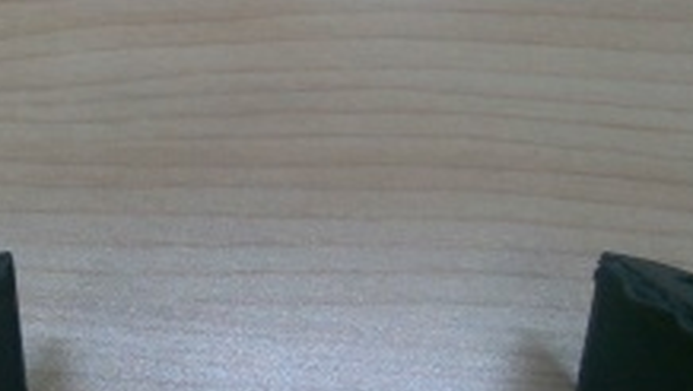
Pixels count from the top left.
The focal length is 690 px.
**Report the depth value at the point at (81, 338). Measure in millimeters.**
101

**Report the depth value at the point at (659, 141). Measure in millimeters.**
137

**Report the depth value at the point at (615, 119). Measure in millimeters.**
139

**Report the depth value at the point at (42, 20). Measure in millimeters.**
134

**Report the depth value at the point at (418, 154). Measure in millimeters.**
129

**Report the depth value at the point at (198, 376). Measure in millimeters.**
101

